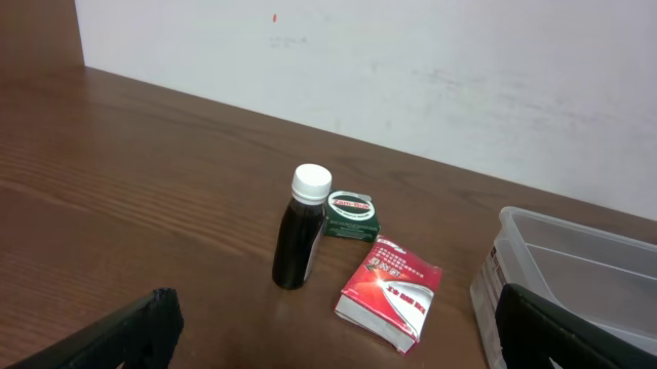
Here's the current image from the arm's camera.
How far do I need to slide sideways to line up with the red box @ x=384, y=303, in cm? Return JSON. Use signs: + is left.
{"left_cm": -4.3}
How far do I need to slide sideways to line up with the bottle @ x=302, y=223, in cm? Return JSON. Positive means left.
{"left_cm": 2.3}
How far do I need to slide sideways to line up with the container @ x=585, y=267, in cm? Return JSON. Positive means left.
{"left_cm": -24.1}
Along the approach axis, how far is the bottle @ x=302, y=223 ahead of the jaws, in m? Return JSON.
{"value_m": 0.153}
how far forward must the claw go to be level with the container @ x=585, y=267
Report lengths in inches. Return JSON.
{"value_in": 6.9}
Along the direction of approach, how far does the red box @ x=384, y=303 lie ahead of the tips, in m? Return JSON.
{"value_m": 0.128}
